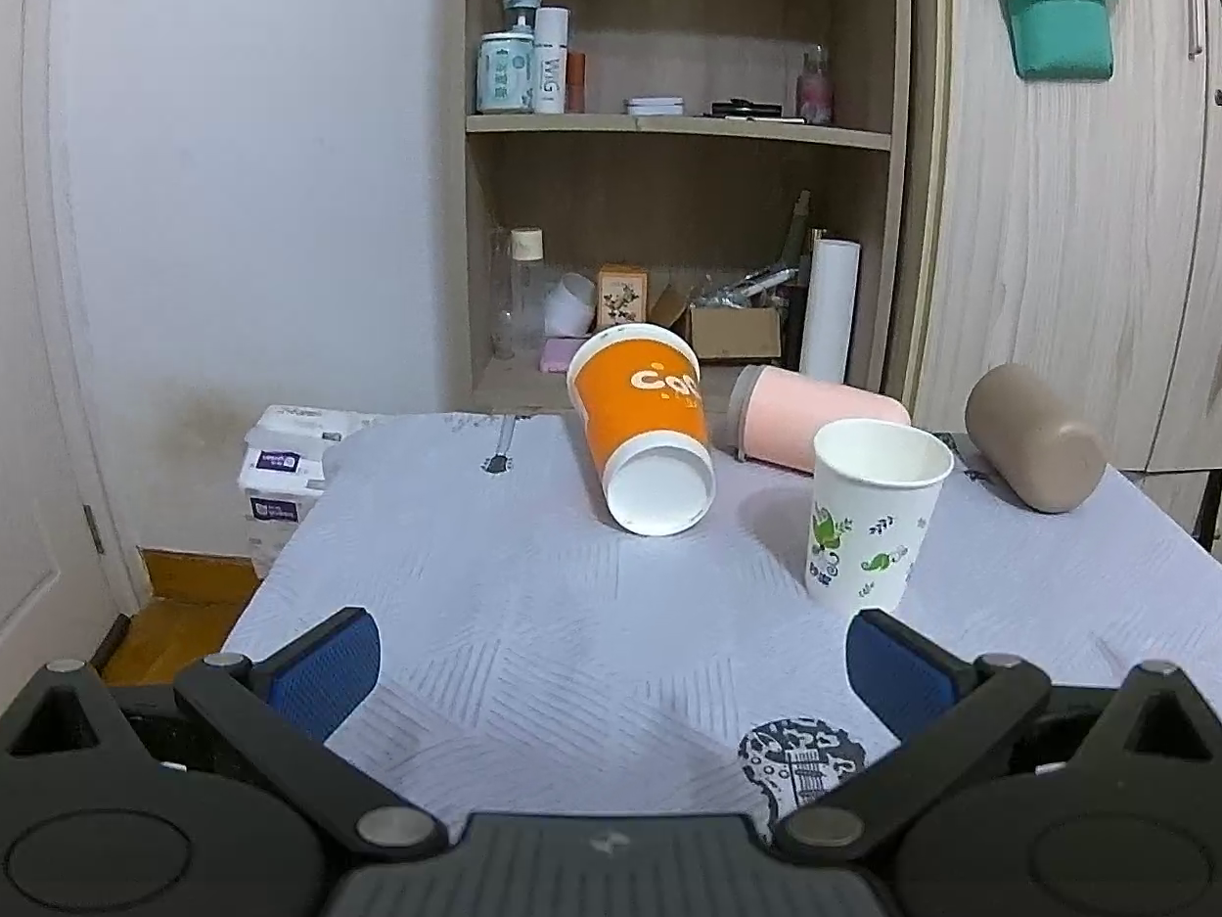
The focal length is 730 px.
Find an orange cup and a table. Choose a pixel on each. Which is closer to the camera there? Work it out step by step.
Orange cup: at (646, 429), depth ≈ 40.5 cm
Table: at (558, 624), depth ≈ 34.0 cm
Compare the depths: 34.0 < 40.5
Closer to the camera: table
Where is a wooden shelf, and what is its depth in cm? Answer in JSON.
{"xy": [680, 125], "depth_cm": 74.1}
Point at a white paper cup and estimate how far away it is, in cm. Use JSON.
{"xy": [876, 514], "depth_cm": 31.8}
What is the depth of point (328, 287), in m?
1.17
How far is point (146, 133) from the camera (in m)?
1.05
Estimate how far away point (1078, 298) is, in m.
0.72
